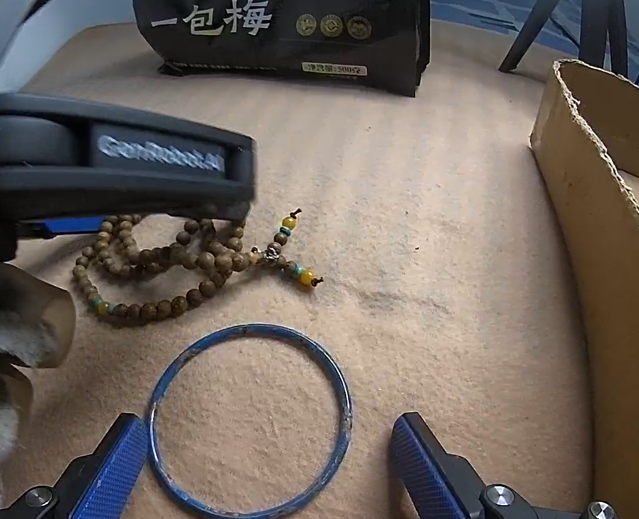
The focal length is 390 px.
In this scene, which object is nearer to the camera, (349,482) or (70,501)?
(70,501)

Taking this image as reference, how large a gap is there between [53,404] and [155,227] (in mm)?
98

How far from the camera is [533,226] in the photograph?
0.562ft

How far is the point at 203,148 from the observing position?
0.309 feet

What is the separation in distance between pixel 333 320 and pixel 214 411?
54 mm

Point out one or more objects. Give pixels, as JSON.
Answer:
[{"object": "cardboard box", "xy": [611, 287]}]

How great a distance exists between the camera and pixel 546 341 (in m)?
0.133

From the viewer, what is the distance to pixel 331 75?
26.1cm

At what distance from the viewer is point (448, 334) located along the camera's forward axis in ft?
0.450

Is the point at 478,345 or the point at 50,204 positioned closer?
the point at 50,204

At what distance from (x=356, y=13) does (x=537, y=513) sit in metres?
0.271

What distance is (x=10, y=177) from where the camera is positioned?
0.164ft

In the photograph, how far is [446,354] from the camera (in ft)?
0.434

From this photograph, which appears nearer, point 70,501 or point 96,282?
point 70,501

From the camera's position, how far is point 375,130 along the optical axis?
22.2 cm

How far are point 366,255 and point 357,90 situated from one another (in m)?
0.153

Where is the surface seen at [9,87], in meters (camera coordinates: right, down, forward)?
(-0.398, -0.255, 0.359)

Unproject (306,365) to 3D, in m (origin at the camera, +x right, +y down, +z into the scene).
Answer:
(-0.004, 0.037, 0.131)
